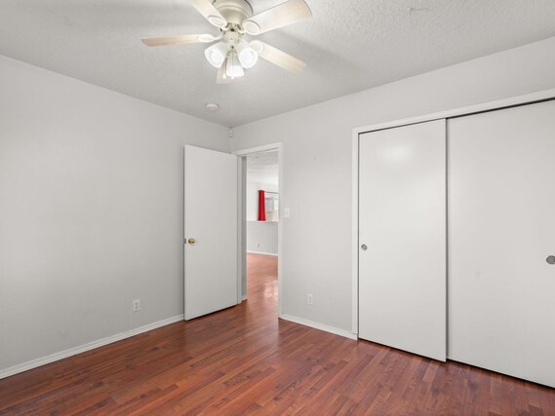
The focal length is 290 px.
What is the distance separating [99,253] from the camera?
9.12 feet

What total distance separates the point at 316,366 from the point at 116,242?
2.18 metres

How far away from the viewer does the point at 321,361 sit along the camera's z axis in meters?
2.41

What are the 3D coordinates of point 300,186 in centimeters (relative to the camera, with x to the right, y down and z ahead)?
(27, -24, 326)

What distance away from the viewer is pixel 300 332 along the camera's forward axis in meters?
3.01

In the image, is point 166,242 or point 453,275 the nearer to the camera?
point 453,275

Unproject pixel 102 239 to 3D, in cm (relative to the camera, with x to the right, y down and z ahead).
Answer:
(-164, 29, 280)

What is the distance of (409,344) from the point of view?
2.53 meters

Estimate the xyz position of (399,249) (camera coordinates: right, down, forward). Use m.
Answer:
(1.11, 0.38, 2.58)

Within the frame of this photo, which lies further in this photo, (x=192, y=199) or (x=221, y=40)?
(x=192, y=199)

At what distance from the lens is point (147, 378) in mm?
2213

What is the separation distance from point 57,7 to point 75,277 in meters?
2.05

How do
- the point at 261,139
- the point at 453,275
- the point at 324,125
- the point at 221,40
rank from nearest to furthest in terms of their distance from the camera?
1. the point at 221,40
2. the point at 453,275
3. the point at 324,125
4. the point at 261,139

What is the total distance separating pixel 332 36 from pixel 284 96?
1056mm

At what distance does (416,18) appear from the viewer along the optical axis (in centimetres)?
175

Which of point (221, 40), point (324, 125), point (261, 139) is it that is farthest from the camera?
point (261, 139)

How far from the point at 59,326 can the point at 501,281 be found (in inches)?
141

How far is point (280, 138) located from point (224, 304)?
7.23 feet

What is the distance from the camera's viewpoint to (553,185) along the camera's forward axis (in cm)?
192

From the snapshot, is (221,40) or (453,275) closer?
(221,40)

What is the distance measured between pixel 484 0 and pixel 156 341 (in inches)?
143

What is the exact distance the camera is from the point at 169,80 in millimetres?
2639

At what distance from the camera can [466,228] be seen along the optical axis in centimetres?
227
